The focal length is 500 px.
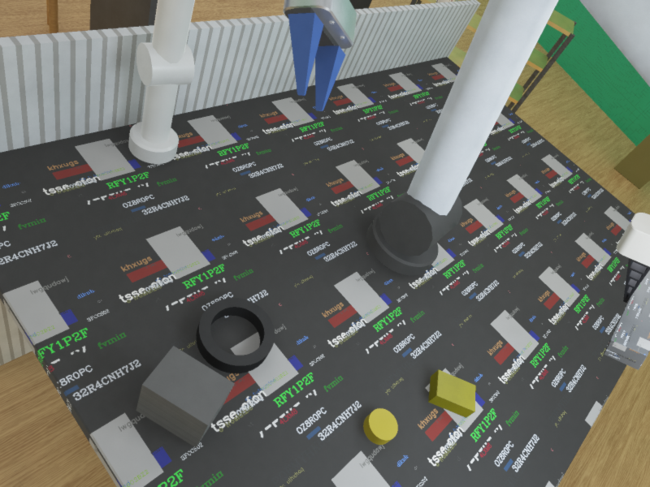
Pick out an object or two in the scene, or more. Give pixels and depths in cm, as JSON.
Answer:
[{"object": "cap", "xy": [380, 426], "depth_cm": 69.3}, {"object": "block", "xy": [452, 394], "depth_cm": 76.2}]

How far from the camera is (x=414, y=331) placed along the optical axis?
848mm

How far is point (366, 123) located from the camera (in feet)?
3.935

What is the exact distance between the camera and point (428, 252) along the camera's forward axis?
3.066 ft

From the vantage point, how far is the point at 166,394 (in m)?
0.559

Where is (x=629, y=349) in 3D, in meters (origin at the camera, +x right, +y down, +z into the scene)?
(0.399, 0.139, 0.660)

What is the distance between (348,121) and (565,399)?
2.400 ft

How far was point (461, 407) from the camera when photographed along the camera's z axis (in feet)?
2.490

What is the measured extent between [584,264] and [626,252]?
534 mm

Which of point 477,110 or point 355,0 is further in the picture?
point 355,0

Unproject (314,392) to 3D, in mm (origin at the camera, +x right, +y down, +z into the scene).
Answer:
(-14, 211, 711)

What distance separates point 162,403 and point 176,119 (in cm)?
58.7

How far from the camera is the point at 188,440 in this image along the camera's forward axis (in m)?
0.602

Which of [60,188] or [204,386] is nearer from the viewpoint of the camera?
[204,386]

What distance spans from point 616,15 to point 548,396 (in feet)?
1.985

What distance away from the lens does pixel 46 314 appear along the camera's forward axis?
0.644 metres

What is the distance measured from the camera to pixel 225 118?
1020 millimetres

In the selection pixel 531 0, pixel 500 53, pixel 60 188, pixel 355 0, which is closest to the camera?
pixel 531 0
